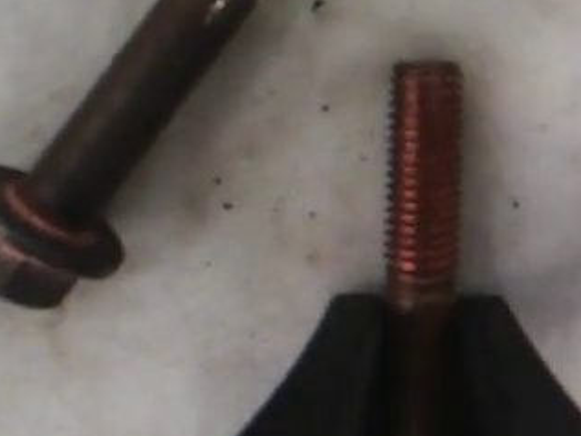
* **depth gap pixel column 187, row 229 vs pixel column 493, row 403:** 3 centimetres
* **the rusty bolt seen at column 424, row 169 depth value:** 11 centimetres
* **camera proximity pixel column 281, row 244 vs pixel column 312, row 370:** Pixel column 312, row 370
* **pixel column 8, row 233 z distance from camera:** 11 centimetres
